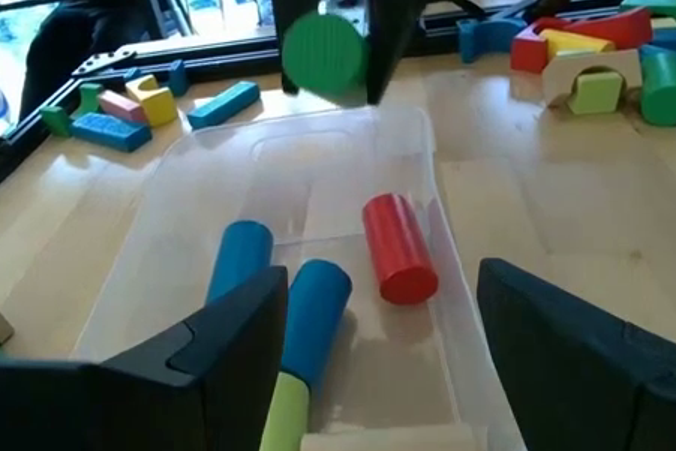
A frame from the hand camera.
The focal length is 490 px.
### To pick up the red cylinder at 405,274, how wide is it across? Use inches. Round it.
about 1 inch

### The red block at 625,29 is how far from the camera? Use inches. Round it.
about 16 inches

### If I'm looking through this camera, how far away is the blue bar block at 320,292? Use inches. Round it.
about 9 inches

